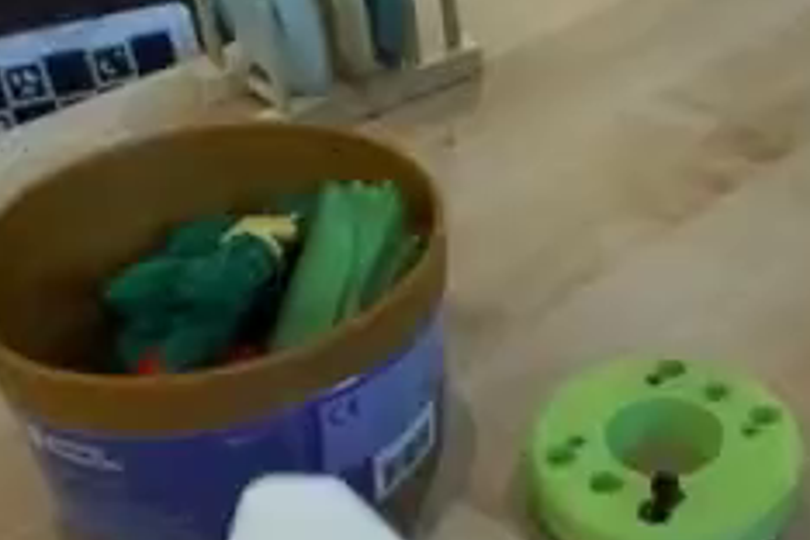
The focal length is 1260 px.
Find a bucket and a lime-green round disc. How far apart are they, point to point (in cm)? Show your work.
Bucket: pixel (154, 444), depth ≈ 31.3 cm
Lime-green round disc: pixel (662, 444), depth ≈ 42.3 cm
Difference in the image plane ≈ 13.5 cm
Depth difference = 42.3 - 31.3 = 11.0 cm
Straight-line distance = sqrt(difference in the image plane^2 + depth difference^2) = sqrt(13.5^2 + 11.0^2) = 17.4 cm
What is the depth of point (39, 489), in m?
0.420
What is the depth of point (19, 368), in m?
0.311
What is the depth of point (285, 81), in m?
0.604
